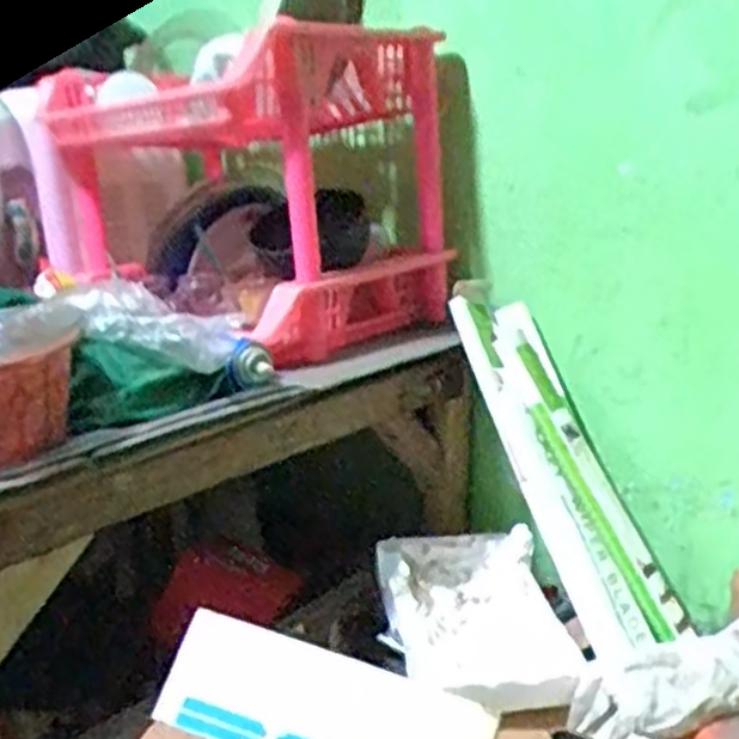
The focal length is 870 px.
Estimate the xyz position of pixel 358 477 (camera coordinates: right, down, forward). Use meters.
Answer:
(-0.014, 0.131, 1.044)

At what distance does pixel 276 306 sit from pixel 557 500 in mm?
378

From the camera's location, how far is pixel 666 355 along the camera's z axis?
0.97 m

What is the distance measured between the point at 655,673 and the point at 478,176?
601mm

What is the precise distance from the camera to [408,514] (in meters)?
1.11

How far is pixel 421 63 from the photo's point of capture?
102.1 centimetres

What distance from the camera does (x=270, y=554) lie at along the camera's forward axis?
101.8 centimetres

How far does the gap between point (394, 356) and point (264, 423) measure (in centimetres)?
18.4

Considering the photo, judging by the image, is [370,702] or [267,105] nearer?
[370,702]

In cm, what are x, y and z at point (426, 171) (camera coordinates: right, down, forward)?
(7.1, -24.7, 108.9)

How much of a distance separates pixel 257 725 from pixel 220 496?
0.928 ft

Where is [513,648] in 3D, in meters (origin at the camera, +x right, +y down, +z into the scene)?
(0.156, 0.302, 0.927)

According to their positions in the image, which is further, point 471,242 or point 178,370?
point 471,242

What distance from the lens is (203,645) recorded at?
2.346 feet

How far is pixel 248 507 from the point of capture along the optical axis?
957 mm

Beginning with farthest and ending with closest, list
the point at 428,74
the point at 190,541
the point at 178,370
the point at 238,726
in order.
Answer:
the point at 428,74, the point at 190,541, the point at 178,370, the point at 238,726

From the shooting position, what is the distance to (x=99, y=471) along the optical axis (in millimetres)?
762

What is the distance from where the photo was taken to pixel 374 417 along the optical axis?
1016 mm

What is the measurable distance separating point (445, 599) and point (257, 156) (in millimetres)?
668

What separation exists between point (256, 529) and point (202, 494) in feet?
0.41

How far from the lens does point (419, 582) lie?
1.02m

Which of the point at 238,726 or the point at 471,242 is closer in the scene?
the point at 238,726

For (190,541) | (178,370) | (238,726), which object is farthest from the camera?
(190,541)
